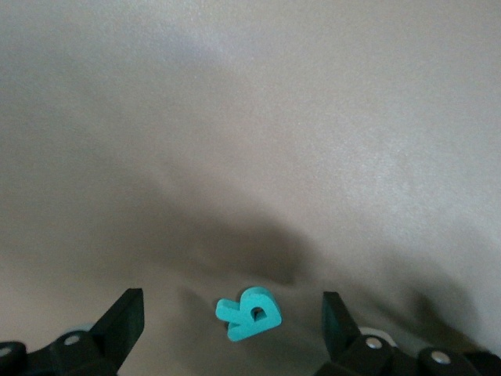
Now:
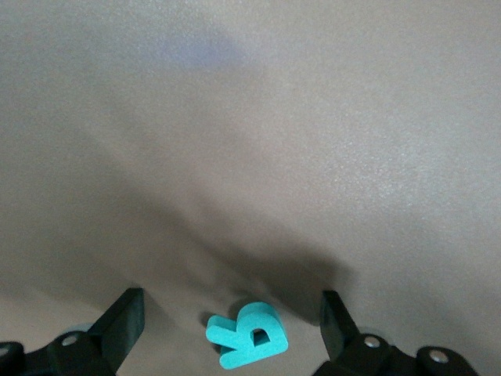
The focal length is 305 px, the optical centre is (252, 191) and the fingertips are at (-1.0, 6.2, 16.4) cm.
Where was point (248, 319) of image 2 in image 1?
[248, 300]
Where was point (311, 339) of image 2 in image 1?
[301, 315]
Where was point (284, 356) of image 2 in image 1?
[280, 330]
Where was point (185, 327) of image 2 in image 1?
[195, 303]
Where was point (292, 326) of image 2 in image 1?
[285, 304]
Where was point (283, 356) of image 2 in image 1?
[279, 330]
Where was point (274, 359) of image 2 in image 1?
[272, 332]
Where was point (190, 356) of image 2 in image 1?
[202, 330]
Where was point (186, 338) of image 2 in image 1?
[199, 316]
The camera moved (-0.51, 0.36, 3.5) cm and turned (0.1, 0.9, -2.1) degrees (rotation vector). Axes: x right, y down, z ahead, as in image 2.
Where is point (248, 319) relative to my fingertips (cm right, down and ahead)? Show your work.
Same point in image 1: (248, 300)
Lens distortion: small
With the camera's turn undone = (248, 300) rotated by (-0.1, -0.9, 2.1) degrees = (239, 300)
Disparity in y = 300 − 319 = -19 px
Pixels from centre = 300 − 191 = 109 px
Depth = (focal length × move down − pixels from centre × move ahead) ÷ disparity = (305 × 0.36 − 109 × 3.5) ÷ (-19) = (109.8 − 381.5) ÷ (-19) = -271.7 ÷ (-19) = 14.3 cm
Right of the camera = (x − centre x) × depth ÷ focal length = (248 − 252) × 14.3 ÷ 305 = -0.2 cm
Down from the camera = (y − centre y) × depth ÷ focal length = (319 − 191) × 14.3 ÷ 305 = 6.0 cm
Offset = (right, down, depth) − fingertips = (-0.2, 6.0, 14.3) − (-1.0, 6.2, 16.4) = (0.8, -0.2, -2.1) cm
Between the fingers? yes
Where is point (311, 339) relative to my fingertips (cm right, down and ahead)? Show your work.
Same point in image 1: (301, 315)
Lens distortion: small
With the camera's turn undone = (301, 315) rotated by (-0.1, -0.9, 2.1) degrees = (292, 317)
Disparity in y = 317 − 339 = -22 px
Pixels from centre = 317 − 191 = 126 px
Depth = (focal length × move down − pixels from centre × move ahead) ÷ disparity = (305 × 0.36 − 126 × 3.5) ÷ (-22) = (109.8 − 441) ÷ (-22) = -331.2 ÷ (-22) = 15.1 cm
Right of the camera = (x − centre x) × depth ÷ focal length = (311 − 252) × 15.1 ÷ 305 = 2.9 cm
Down from the camera = (y − centre y) × depth ÷ focal length = (339 − 191) × 15.1 ÷ 305 = 7.3 cm
Offset = (right, down, depth) − fingertips = (2.9, 7.3, 15.1) − (-1.0, 6.2, 16.4) = (3.9, 1.1, -1.3) cm
Between the fingers? maybe
